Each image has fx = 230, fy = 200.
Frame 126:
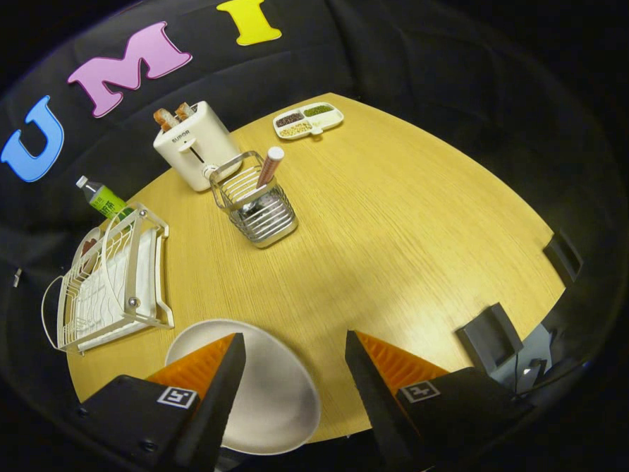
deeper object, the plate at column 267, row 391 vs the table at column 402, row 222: The table
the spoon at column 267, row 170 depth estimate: 201 millimetres
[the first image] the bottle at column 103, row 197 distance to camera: 350 millimetres
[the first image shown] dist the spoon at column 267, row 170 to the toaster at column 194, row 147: 242 millimetres
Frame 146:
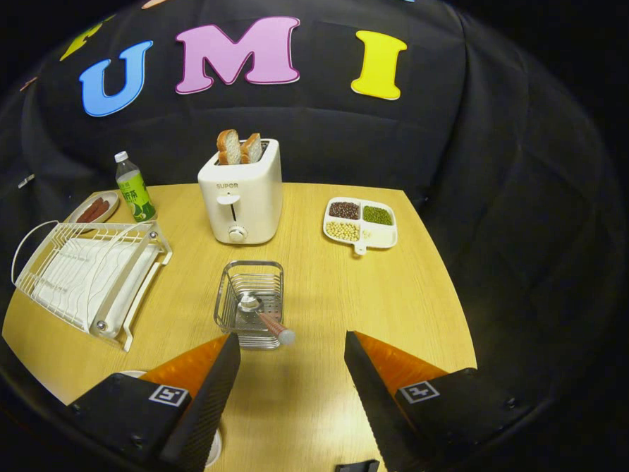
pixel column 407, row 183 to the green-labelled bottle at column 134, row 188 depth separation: 408 millimetres
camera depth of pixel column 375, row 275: 379 millimetres
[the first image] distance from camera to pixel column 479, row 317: 176 millimetres
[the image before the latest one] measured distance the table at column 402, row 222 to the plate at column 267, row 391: 271 millimetres
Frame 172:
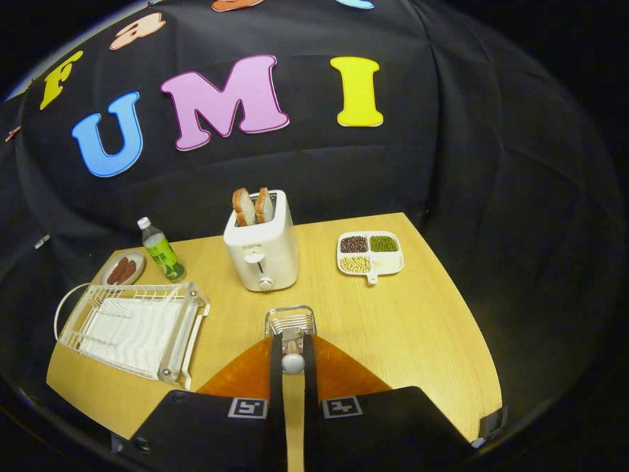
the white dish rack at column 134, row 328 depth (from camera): 377 millimetres
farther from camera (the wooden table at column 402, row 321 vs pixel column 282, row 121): Pixel column 282, row 121
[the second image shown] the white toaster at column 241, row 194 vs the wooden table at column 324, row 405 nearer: The wooden table
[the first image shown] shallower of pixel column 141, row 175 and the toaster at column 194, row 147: The toaster at column 194, row 147
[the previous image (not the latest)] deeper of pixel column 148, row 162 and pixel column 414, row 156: Pixel column 414, row 156
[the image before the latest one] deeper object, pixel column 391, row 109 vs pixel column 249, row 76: Pixel column 391, row 109
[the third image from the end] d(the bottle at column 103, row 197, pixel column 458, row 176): 688 millimetres
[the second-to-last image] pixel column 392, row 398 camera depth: 64 millimetres
